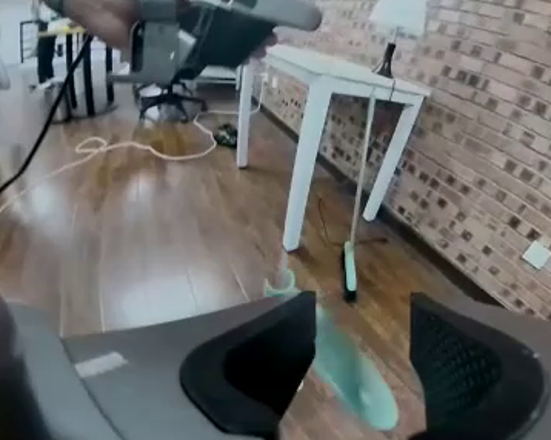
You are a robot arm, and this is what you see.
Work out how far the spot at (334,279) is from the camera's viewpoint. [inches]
37.1 in.
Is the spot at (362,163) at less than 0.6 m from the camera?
No.
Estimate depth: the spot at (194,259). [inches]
39.3 in.
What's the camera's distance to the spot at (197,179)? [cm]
139.8 cm.
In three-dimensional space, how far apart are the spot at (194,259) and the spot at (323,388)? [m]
0.665 m.
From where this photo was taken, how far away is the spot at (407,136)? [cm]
86.8 cm.
